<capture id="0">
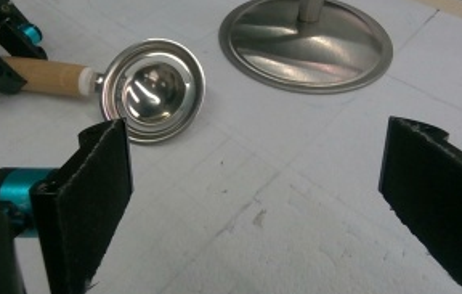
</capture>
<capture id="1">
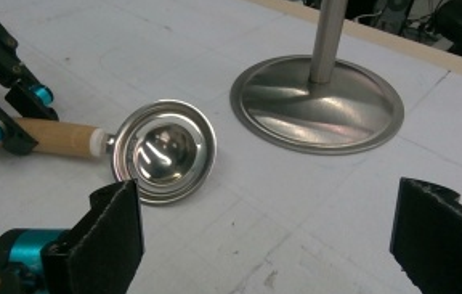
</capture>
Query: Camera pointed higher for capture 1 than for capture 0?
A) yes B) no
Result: A)
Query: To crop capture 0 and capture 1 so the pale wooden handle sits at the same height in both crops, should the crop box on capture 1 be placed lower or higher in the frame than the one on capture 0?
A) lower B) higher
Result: A)
